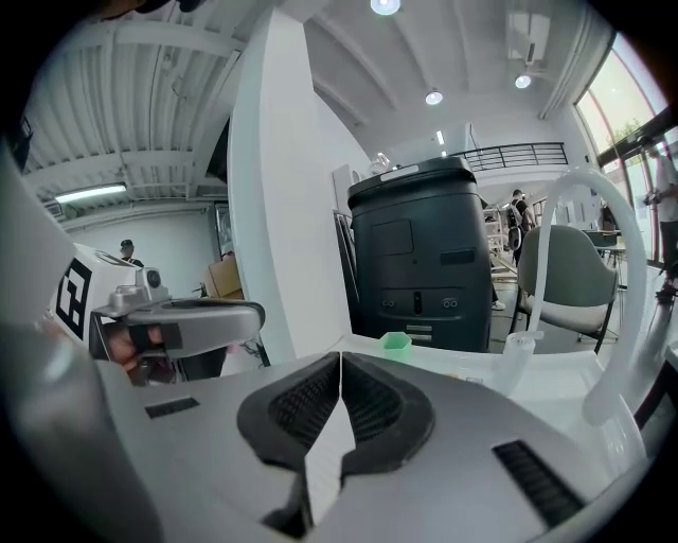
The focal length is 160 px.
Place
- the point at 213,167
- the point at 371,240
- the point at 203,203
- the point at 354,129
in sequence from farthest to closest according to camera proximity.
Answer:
1. the point at 354,129
2. the point at 203,203
3. the point at 213,167
4. the point at 371,240

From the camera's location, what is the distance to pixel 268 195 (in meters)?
0.32

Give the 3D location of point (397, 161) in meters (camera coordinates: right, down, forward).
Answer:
(2.044, -4.004, 4.923)

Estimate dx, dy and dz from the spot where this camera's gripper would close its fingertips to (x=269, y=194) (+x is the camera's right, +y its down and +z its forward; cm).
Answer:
(-15.3, -22.8, 21.3)

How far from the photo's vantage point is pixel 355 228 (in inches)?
26.44

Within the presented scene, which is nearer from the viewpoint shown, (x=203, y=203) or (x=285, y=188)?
(x=285, y=188)

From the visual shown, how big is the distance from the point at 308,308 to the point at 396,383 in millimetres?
359

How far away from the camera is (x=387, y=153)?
487.5cm

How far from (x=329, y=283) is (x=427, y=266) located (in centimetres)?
33.6

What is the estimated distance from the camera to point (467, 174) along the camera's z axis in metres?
0.39

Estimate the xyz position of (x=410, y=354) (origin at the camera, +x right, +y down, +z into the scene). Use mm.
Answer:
(174, 207, 358)

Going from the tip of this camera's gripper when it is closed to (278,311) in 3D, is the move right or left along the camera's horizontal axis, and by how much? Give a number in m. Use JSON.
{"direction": "left", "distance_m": 0.143}

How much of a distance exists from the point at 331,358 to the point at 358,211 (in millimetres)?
623

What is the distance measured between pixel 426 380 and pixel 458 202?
573 millimetres

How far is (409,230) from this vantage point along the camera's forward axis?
0.52 m

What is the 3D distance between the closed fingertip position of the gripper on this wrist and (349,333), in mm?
434

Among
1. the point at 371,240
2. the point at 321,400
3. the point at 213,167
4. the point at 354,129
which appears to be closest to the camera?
the point at 321,400

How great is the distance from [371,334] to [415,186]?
62.3cm

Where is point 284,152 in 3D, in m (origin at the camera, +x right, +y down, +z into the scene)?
(-0.145, -0.309, 0.341)

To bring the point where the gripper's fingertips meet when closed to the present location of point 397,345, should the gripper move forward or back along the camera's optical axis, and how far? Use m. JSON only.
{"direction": "forward", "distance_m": 0.232}

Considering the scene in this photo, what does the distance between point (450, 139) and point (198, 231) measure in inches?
299.90

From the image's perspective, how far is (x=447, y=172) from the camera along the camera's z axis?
0.39m

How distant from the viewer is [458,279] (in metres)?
0.47

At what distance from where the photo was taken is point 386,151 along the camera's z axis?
483.3cm

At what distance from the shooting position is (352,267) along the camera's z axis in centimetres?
98.5

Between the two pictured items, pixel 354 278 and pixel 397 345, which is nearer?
pixel 397 345

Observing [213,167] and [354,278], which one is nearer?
[354,278]
